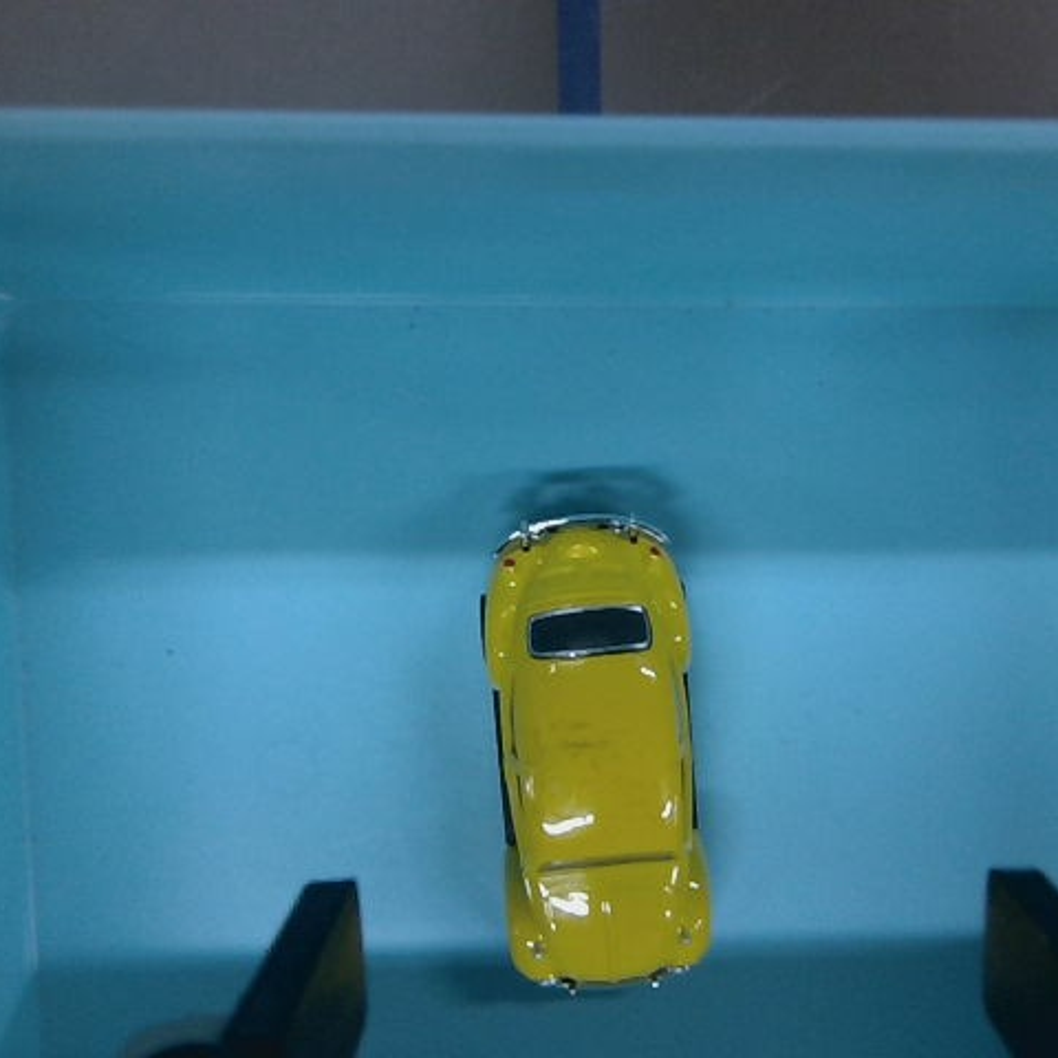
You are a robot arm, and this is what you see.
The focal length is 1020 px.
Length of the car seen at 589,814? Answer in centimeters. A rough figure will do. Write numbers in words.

ten centimetres

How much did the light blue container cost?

Can't tell from the photo

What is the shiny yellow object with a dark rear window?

A toy car

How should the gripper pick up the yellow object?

Grip it gently across its long sides

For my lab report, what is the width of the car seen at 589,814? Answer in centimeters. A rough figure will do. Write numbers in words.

four centimetres

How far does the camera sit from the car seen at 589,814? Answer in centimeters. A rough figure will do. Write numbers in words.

twenty-one centimetres

